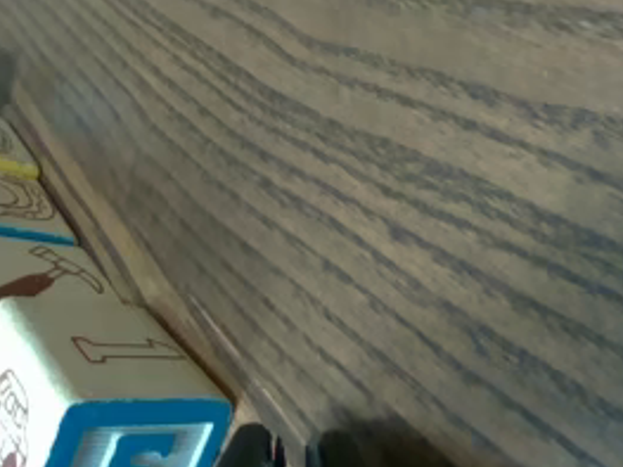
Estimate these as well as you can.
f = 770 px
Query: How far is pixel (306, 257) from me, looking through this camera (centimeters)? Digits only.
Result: 11.9
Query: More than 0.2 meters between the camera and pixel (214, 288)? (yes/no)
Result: no
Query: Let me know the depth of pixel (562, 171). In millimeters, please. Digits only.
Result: 91
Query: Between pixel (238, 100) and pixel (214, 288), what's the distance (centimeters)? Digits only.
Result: 3.4
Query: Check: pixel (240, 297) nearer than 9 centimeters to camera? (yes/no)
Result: no
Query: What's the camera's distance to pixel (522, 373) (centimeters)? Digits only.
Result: 9.1
